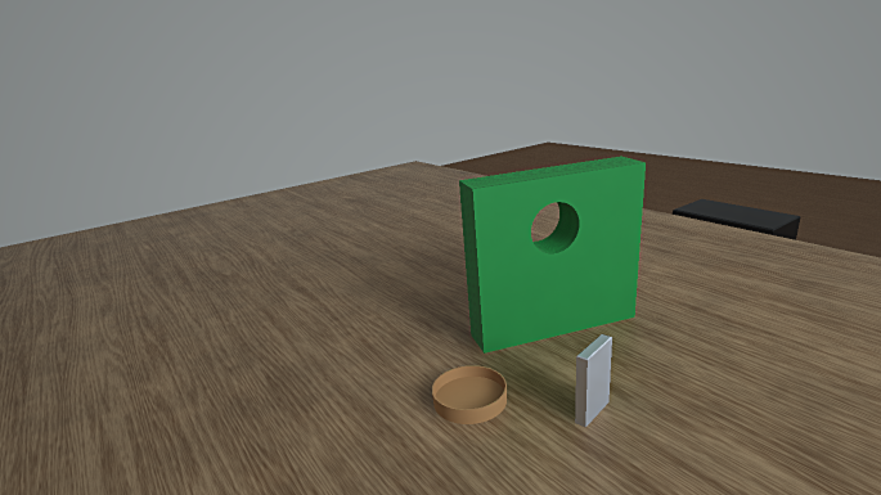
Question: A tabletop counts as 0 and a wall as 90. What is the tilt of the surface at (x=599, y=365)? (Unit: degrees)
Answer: 90

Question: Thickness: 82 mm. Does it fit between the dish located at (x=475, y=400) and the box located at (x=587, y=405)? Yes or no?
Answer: No.

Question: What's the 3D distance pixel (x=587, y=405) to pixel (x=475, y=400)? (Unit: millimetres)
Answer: 93

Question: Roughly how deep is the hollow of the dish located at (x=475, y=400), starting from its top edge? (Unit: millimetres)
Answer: 11

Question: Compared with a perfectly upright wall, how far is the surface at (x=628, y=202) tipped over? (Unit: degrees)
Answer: 0

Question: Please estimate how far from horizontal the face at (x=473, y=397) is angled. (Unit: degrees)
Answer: 0

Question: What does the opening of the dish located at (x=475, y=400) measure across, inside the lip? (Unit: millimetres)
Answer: 60

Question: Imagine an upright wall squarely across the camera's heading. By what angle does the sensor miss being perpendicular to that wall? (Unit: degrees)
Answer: 70

